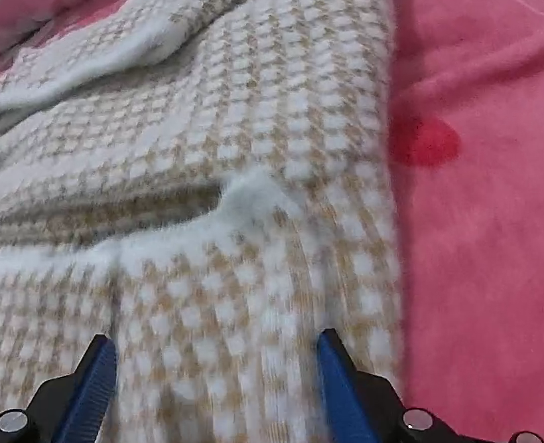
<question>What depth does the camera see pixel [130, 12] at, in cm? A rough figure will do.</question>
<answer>approximately 27 centimeters</answer>
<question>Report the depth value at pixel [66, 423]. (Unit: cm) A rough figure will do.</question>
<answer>approximately 7 centimeters</answer>
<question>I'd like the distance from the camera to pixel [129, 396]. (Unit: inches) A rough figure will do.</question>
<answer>approximately 5 inches</answer>
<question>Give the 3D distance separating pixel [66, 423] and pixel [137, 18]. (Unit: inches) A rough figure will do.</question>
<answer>approximately 11 inches</answer>
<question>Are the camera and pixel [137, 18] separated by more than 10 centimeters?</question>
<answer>yes</answer>
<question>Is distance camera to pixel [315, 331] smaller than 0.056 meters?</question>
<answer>no</answer>
